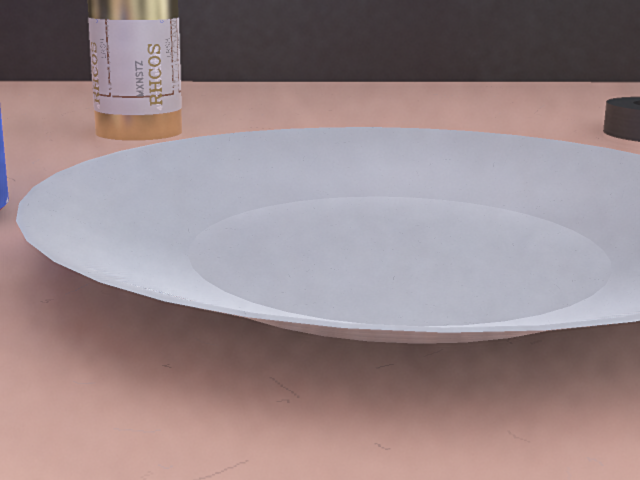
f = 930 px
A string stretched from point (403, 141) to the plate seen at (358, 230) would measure 99 mm.
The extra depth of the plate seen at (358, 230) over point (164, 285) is 83 mm.
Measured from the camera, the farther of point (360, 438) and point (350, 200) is point (350, 200).
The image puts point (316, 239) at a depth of 342 mm.
